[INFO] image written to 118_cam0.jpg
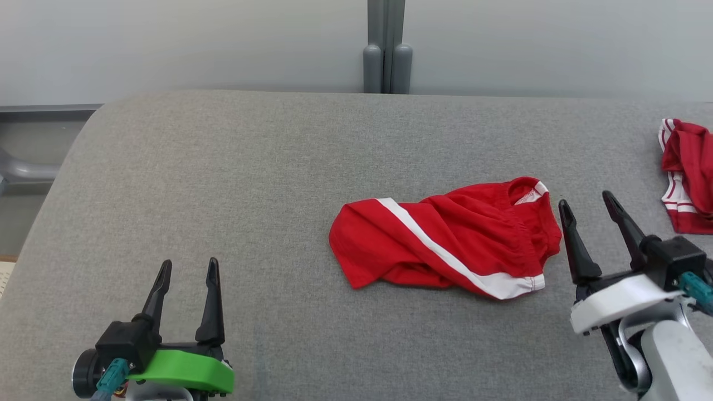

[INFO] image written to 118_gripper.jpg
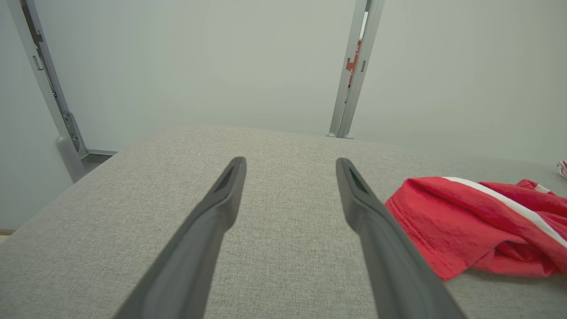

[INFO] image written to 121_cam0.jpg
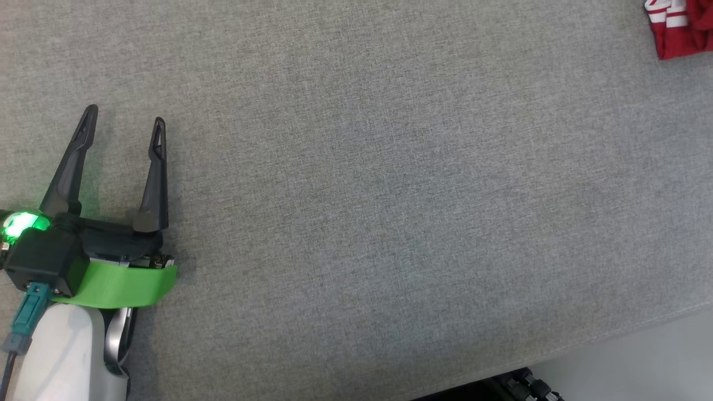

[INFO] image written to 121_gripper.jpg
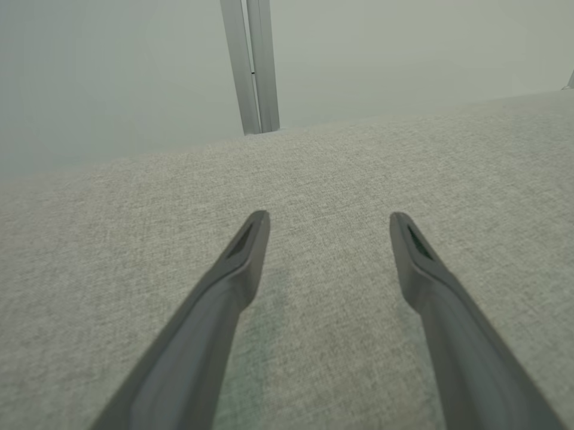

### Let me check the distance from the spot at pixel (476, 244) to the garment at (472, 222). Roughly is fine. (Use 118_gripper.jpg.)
It comes to 0.02m.

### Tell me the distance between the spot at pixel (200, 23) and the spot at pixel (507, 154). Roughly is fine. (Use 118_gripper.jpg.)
Just about 1.20m.

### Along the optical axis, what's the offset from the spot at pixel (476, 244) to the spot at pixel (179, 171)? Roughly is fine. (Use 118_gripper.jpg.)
Around 0.12m deeper.

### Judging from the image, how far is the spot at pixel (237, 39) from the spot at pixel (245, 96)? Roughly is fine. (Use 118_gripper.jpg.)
My estimate is 0.18m.

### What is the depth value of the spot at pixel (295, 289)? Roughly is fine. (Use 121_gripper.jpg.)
Depth: 0.11m.

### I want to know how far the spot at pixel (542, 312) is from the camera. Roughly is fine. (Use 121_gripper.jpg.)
I'd estimate 0.09m.

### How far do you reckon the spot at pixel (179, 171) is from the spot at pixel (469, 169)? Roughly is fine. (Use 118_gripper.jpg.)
I get 0.51m.

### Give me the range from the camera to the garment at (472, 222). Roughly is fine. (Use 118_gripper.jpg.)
About 0.21m.

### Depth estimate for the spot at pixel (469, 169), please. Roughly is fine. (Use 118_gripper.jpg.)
0.40m.

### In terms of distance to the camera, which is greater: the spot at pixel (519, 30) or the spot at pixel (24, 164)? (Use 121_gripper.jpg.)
Probably the spot at pixel (519, 30).

